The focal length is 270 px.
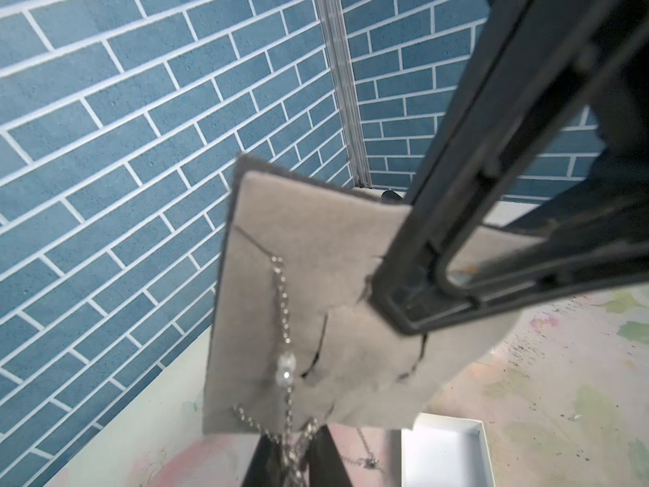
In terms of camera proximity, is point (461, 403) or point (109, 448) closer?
point (461, 403)

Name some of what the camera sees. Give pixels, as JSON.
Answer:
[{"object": "necklace", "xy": [282, 294]}]

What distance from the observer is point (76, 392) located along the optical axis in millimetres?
374

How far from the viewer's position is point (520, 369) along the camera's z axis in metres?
0.323

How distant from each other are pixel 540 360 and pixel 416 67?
499 mm

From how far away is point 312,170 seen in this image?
67.6 centimetres

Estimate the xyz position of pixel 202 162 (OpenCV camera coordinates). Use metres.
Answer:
(-0.217, -0.131, 0.467)

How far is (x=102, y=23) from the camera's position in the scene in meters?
0.340

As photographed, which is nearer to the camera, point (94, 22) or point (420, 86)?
point (94, 22)

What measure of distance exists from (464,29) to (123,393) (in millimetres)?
807

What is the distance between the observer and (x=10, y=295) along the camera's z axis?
0.306 metres

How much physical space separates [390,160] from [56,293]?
0.694m

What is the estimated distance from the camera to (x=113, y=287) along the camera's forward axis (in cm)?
39.3

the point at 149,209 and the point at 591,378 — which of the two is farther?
the point at 149,209

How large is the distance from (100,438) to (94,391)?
0.068 metres

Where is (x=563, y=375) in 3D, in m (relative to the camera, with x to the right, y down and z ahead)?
(0.252, 0.132, 0.312)

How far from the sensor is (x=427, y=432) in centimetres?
29.1

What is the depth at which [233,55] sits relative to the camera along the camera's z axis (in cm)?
47.7
